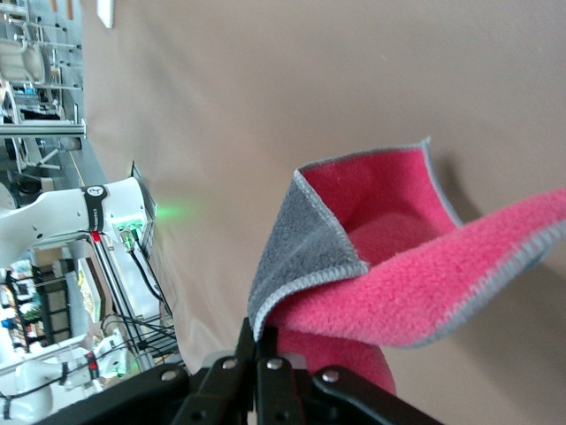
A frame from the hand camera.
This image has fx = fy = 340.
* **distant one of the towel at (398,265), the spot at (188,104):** The spot at (188,104).
